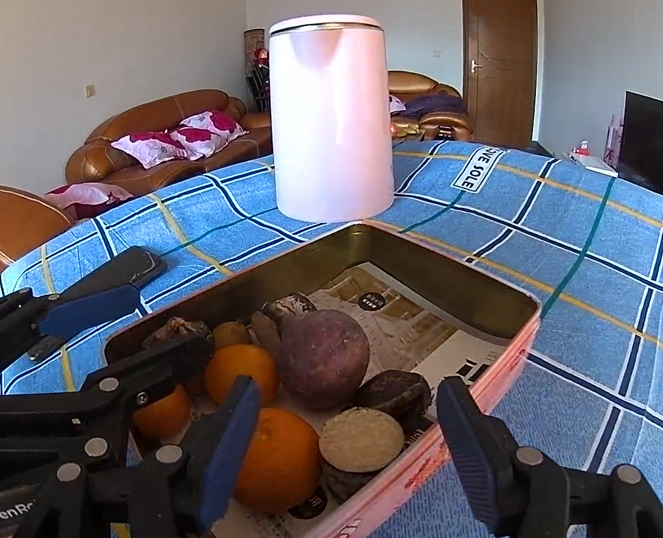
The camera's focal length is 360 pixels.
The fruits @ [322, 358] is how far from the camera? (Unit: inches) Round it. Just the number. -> 6
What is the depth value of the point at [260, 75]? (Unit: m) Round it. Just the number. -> 3.67
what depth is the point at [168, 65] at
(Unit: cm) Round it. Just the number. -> 276
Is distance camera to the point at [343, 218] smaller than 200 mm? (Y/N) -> N
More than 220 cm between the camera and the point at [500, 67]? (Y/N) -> Y
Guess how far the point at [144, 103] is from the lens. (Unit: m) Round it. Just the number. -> 2.60
